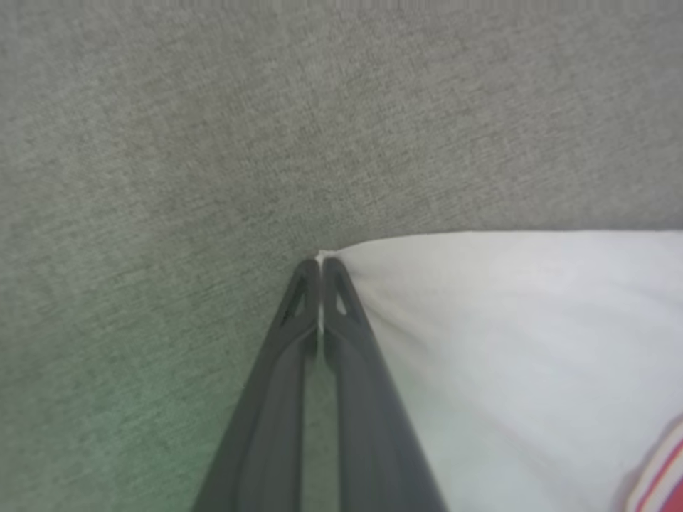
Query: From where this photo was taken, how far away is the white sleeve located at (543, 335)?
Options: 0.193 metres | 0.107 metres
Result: 0.107 metres
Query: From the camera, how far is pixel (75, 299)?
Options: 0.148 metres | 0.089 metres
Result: 0.089 metres
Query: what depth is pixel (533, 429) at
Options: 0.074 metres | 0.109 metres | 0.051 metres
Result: 0.109 metres
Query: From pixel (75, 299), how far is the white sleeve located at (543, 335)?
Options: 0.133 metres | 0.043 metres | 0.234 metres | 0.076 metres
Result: 0.133 metres
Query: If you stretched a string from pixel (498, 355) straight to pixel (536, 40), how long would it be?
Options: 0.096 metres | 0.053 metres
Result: 0.096 metres
